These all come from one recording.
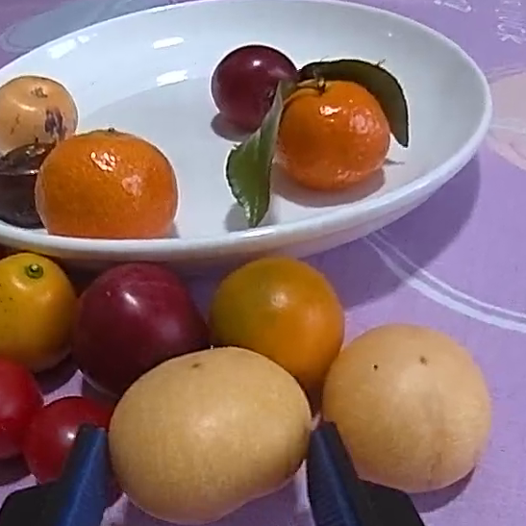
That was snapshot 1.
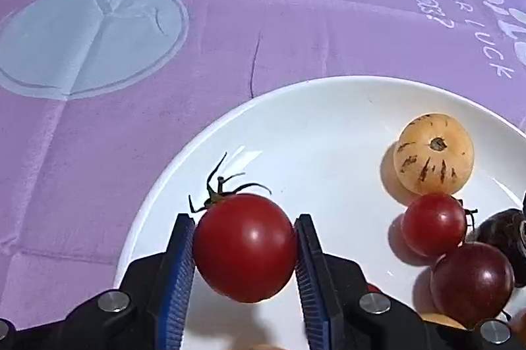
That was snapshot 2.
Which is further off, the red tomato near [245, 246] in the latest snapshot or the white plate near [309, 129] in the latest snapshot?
white plate
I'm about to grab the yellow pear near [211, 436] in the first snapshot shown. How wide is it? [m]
0.045
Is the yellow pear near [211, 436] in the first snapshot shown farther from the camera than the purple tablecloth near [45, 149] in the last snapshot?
No.
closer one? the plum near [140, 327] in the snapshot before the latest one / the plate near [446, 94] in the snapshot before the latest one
plum
